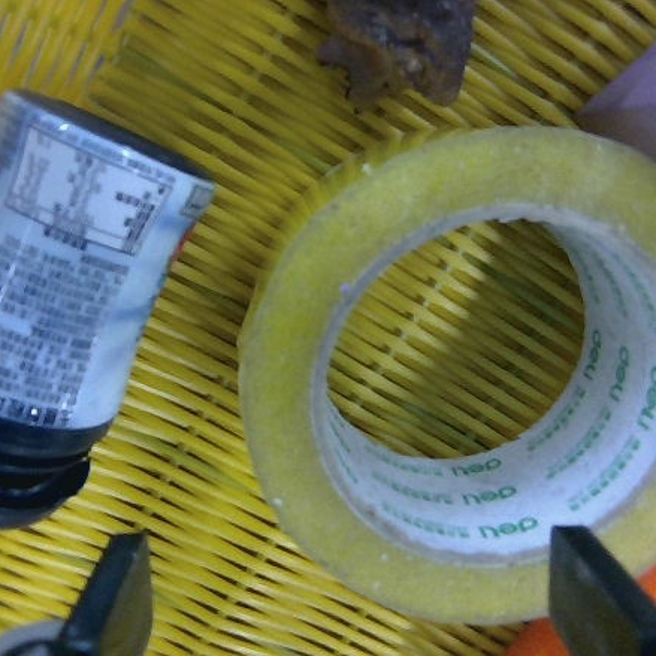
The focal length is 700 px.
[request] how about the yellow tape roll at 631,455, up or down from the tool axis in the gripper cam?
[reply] Up
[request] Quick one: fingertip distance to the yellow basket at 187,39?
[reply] 5 inches
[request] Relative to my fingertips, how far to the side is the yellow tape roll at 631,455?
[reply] Right by 3 inches
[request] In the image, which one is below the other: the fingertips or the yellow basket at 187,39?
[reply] The fingertips
